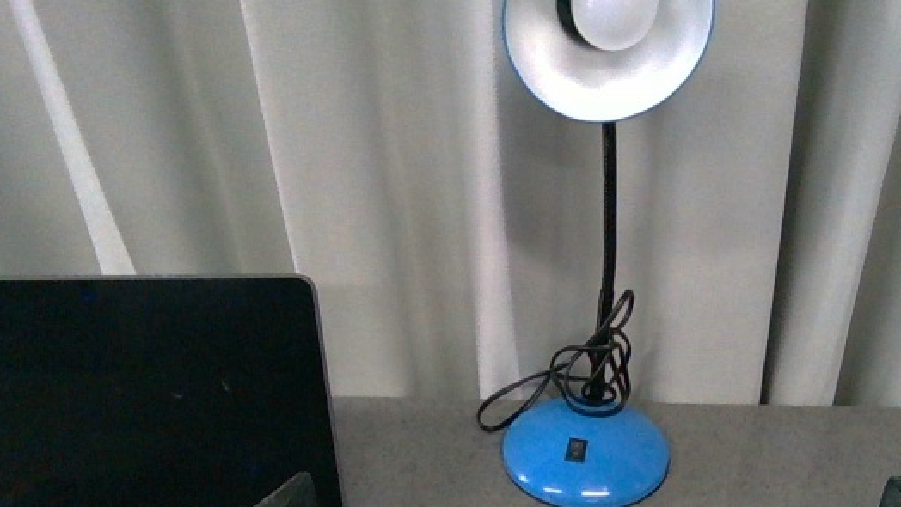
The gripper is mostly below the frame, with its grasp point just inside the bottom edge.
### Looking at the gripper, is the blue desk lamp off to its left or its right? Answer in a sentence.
Horizontally, the blue desk lamp is offset from the gripper to the right.

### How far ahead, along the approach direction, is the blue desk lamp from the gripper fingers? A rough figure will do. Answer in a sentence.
Only counting the approach direction, the blue desk lamp is forward of the fingertip plane by 35 cm.

